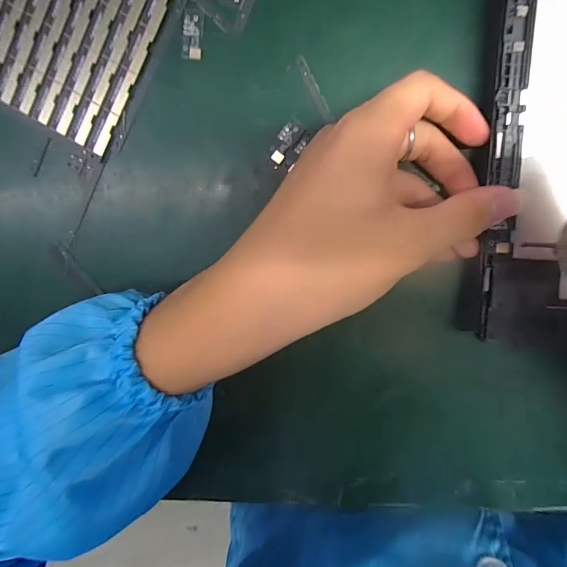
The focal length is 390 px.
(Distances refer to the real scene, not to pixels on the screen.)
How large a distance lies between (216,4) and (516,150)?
17.6 cm

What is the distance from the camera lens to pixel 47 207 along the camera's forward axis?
0.808 ft

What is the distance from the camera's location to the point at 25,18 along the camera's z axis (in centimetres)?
22.0

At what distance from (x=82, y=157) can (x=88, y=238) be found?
0.048 m

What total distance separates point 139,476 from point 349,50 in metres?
0.227

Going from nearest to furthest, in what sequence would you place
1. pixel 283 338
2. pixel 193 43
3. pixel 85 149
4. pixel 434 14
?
pixel 283 338 < pixel 434 14 < pixel 193 43 < pixel 85 149

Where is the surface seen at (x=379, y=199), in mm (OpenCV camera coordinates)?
(39, -34, 152)

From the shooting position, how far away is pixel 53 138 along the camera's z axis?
0.761 feet

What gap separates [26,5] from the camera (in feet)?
0.715

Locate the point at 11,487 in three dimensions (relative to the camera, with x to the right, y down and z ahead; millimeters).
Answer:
(-108, 81, 180)

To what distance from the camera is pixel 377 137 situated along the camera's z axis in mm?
150

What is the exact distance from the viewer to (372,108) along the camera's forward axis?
151 mm

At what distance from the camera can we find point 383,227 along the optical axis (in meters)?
0.153

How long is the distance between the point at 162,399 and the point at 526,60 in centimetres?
22.0

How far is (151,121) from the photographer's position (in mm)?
224

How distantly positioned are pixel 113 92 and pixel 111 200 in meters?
0.061

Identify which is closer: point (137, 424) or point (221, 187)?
point (137, 424)

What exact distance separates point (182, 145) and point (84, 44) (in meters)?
0.075

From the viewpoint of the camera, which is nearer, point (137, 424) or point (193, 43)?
point (137, 424)

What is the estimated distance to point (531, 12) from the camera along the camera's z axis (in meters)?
0.155

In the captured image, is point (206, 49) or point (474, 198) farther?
point (206, 49)

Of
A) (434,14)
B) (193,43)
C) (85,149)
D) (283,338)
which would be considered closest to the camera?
(283,338)

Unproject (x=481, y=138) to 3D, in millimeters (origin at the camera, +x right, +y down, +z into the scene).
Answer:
(98, -72, 178)
